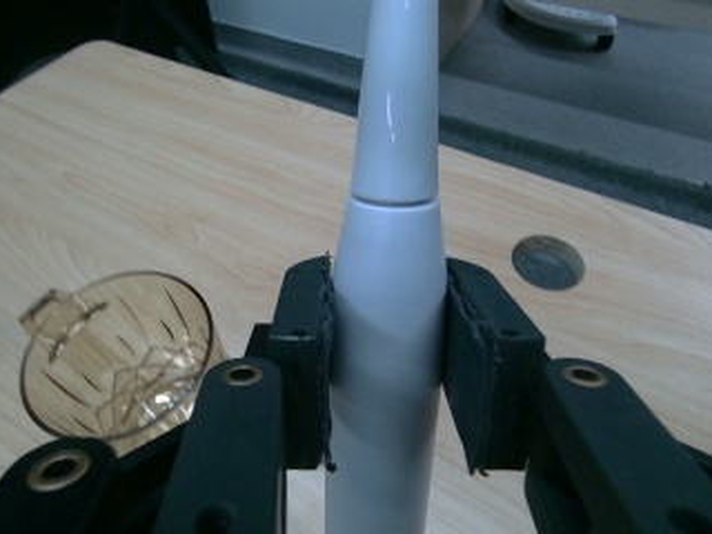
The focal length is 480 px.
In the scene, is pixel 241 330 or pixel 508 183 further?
pixel 508 183

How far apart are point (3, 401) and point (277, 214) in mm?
213

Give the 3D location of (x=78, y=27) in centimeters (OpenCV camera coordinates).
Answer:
(-72.3, -62.4, 122.8)

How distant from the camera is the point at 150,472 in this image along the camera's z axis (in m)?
0.064

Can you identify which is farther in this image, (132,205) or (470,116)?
(470,116)

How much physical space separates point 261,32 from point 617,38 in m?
1.176

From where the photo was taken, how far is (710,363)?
29.5cm

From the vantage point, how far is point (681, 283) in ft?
1.081

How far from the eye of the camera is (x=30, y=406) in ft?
0.572

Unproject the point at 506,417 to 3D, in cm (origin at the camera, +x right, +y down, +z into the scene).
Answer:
(2.4, 2.4, 7.7)

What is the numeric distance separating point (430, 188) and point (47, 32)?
57.55 inches

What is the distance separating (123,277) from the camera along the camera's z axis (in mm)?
212

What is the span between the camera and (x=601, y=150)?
4.227ft

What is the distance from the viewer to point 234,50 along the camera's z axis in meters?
1.574

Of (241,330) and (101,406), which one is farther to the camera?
(241,330)

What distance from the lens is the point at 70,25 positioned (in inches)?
47.58

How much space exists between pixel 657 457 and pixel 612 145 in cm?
144.0

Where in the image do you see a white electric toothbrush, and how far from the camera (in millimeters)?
[388, 254], 85 millimeters
